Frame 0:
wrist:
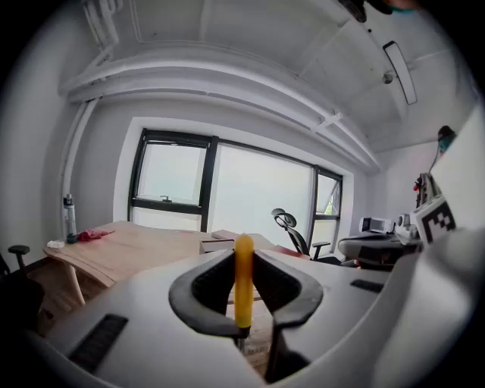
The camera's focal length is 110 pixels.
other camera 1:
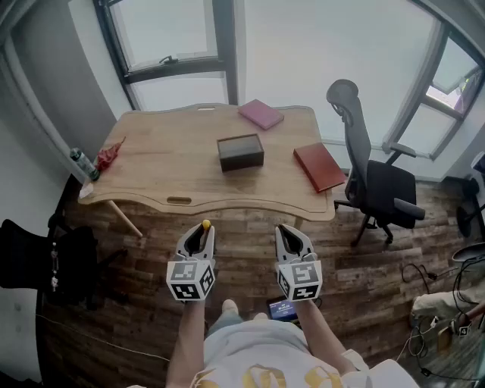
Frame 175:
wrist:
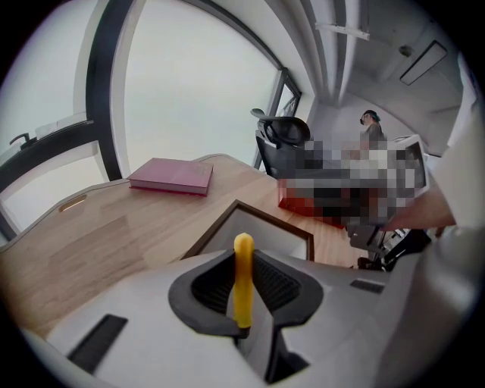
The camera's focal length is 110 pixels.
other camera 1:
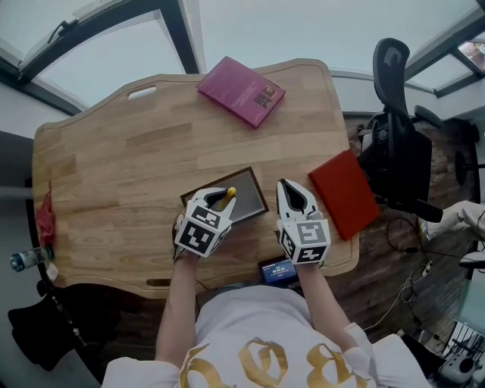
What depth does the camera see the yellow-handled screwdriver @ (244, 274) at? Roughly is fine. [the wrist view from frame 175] 0.1 metres from the camera.
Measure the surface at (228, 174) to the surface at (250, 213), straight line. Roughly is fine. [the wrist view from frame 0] 0.6 metres or so.
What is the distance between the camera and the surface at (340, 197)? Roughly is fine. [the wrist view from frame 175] It's about 0.1 metres away.
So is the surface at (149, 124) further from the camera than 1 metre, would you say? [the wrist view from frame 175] no
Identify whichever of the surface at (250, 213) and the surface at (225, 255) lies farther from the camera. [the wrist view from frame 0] The surface at (250, 213) is deeper.
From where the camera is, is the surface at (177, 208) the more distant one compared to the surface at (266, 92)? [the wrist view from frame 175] no
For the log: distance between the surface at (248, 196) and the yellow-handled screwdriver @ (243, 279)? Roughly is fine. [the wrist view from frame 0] Around 1.4 metres, point to point.
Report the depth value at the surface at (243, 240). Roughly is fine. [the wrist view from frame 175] Depth: 0.1 metres.
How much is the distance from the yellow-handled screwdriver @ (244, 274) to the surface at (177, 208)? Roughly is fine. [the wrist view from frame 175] About 0.2 metres apart.
